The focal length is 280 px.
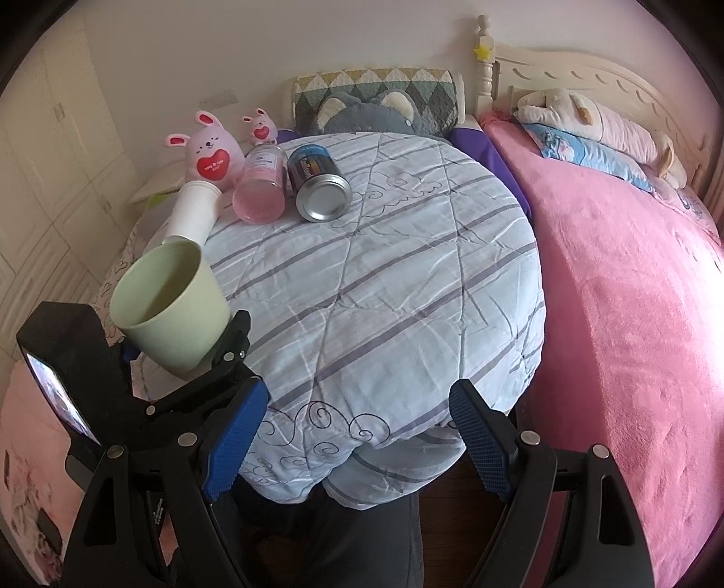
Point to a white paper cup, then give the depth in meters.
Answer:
(192, 210), 0.280 meters

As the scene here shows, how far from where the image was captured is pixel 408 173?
35.8 centimetres

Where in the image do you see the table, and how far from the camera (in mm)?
(385, 281), 241 mm

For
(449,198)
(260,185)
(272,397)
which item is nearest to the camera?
(272,397)

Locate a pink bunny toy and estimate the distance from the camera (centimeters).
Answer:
(210, 152), 34.7 centimeters

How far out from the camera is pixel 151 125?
1.11 meters

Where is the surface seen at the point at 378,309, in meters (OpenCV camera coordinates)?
(0.018, 0.000, 0.225)

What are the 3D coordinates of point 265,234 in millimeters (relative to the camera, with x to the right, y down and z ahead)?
(-107, -89, 309)

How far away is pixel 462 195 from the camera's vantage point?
314 mm

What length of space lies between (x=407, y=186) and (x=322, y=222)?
124 millimetres

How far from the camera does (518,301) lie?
0.731ft

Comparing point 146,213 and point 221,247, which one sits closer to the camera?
point 221,247

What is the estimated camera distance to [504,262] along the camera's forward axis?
24.2 cm

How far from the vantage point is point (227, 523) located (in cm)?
30.9

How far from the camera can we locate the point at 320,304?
23.6 centimetres

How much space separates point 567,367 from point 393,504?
0.38 meters

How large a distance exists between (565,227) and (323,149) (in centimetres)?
54.3

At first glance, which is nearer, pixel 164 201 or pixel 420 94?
pixel 420 94

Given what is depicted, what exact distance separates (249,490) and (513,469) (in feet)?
1.64

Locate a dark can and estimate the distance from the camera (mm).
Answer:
(319,183), 270 mm

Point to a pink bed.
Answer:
(633, 294)

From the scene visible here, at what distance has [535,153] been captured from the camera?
0.69 meters

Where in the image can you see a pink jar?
(262, 185)
